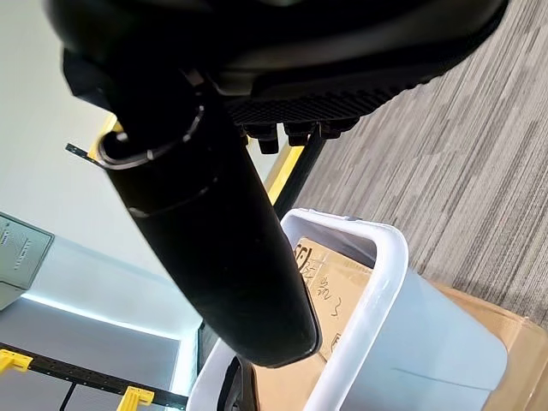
(1) Now determine: point (x=386, y=145) or point (x=479, y=143), which is farther from the camera?
Solution: point (x=386, y=145)
(2) Tell me which of point (x=516, y=196) and point (x=217, y=330) sits nearer to the lens.
Solution: point (x=217, y=330)
(3) What is the distance between the camera and point (x=98, y=102), in centimetres? No need to be exact.
Solution: 5
(4) How far does the camera sit from point (x=516, y=112), in centimetres? No need to be exact.
Solution: 70
(5) Report the depth value at point (x=471, y=140). In centimetres, please. No need to be exact.
Solution: 80
(6) Find the distance between point (x=479, y=143) and point (x=471, y=140). In centimetres, please. No need to be exact.
Solution: 3
